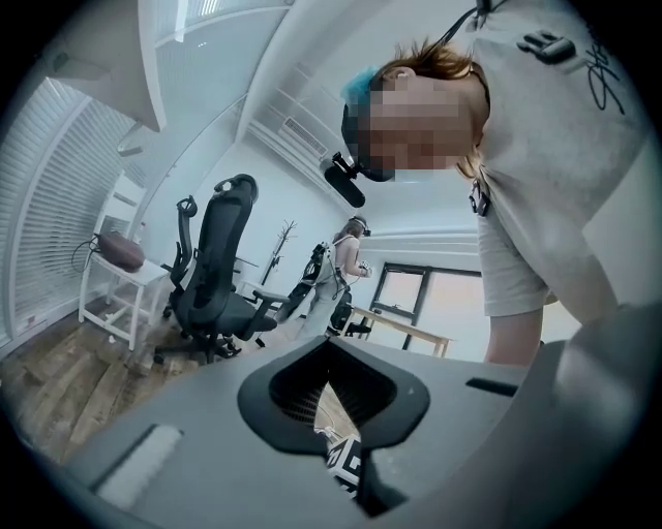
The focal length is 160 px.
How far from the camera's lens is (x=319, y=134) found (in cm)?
258.2

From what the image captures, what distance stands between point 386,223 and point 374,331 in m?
2.268

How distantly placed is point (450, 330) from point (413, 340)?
60.7cm

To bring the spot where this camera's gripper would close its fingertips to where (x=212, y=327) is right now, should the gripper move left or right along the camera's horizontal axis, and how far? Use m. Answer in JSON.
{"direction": "left", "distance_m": 0.528}

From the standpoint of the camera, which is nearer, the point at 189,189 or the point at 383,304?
the point at 189,189

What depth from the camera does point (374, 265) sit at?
3355 mm

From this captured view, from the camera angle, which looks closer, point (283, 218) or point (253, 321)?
point (253, 321)

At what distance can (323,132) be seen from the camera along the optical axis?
2512 mm

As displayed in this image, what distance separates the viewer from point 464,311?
1820 millimetres

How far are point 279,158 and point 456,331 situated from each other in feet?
14.473

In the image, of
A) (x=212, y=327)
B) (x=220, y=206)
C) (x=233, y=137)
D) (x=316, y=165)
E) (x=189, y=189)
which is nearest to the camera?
(x=212, y=327)

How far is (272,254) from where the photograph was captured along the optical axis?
285.2cm

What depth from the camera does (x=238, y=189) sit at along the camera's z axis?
0.705m

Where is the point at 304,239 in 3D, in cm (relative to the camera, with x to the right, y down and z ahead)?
(-53.4, -41.9, 329.1)

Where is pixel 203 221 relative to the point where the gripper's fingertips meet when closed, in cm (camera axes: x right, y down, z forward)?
(-75.9, -27.4, 66.0)

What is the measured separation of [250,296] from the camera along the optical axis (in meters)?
2.703

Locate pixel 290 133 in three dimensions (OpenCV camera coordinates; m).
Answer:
(-0.686, -2.179, 2.254)

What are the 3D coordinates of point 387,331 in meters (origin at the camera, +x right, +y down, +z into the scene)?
(1.034, 1.304, 2.567)

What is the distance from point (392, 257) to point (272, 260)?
2368 mm

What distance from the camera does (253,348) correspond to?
4.094ft

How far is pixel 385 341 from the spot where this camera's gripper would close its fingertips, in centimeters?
294.9

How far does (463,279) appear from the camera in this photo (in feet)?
6.586

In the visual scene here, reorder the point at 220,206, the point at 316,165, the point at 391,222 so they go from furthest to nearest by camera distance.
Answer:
the point at 391,222
the point at 316,165
the point at 220,206

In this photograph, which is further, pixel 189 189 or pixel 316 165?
pixel 316 165

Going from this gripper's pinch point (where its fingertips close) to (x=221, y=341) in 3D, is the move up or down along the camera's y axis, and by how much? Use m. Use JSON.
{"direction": "down", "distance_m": 0.524}

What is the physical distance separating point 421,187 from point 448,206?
706 mm

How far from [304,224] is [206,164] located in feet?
6.895
